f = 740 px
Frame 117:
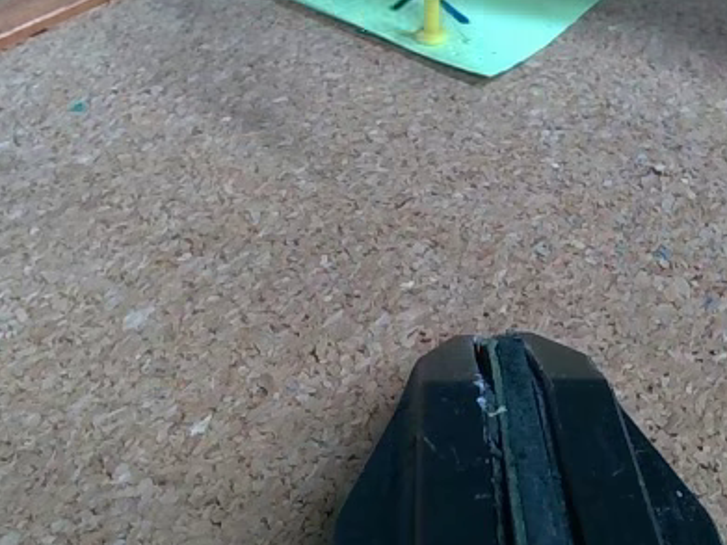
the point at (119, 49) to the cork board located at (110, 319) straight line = 0.08m
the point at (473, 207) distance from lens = 0.13m
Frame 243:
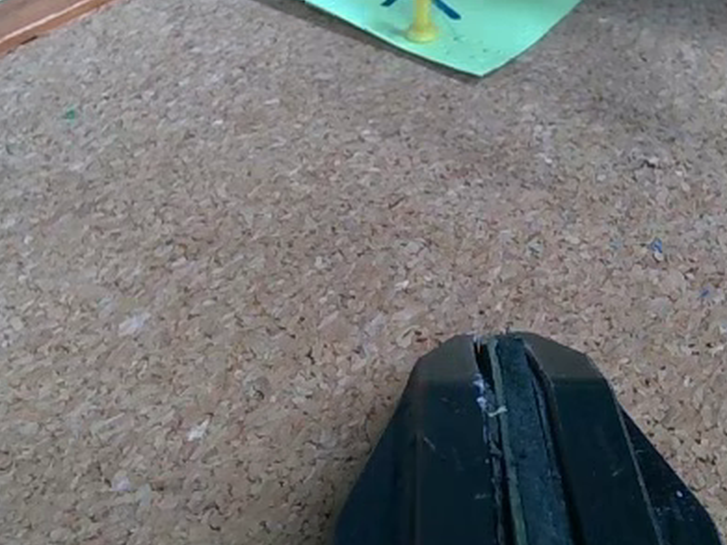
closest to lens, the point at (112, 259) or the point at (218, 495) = the point at (218, 495)
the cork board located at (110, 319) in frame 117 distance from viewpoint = 0.12m
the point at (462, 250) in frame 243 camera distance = 0.12m
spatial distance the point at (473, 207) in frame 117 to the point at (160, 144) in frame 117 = 0.06m
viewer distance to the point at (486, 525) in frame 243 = 0.06m
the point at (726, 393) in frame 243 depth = 0.10m
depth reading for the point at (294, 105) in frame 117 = 0.16m
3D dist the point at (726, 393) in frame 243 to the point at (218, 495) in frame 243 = 0.07m
